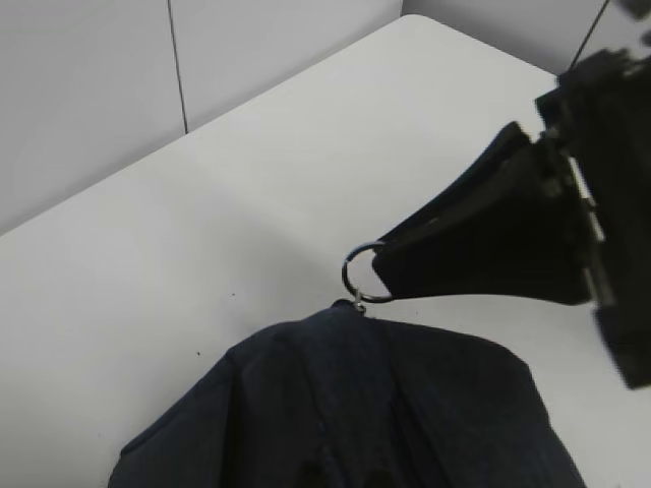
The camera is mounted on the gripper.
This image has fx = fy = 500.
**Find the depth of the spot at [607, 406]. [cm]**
35.0 cm

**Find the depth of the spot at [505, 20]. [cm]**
67.3 cm

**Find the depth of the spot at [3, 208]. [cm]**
39.8 cm

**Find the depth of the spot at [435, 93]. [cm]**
58.5 cm

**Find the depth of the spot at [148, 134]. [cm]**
47.1 cm

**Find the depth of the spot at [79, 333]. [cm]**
35.6 cm

